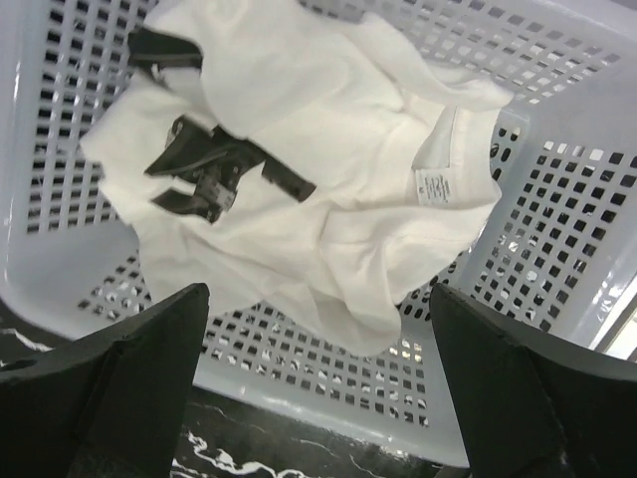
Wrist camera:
**Is the spot at pixel (x=471, y=364) in front of the spot at pixel (x=289, y=276), as seen from the camera?
(a) Yes (b) No**
(a) Yes

**From where this photo was taken, how far away is the spot at pixel (x=221, y=79)?
(a) 0.22 meters (b) 0.15 meters (c) 0.33 meters (d) 0.10 meters**
(a) 0.22 meters

**Could you estimate how far the spot at pixel (x=378, y=225) is from the camera?
(a) 0.49 meters (b) 0.15 meters (c) 0.28 meters**
(c) 0.28 meters

**what is distance of the spot at pixel (x=459, y=120) to the camera
(a) 0.07 meters (b) 0.52 meters (c) 0.14 meters (d) 0.27 meters**
(d) 0.27 meters

**Please determine how far apart the spot at pixel (x=378, y=225) and the spot at pixel (x=471, y=364) are.
(a) 0.04 meters (b) 0.17 meters (c) 0.10 meters (d) 0.06 meters**
(b) 0.17 meters

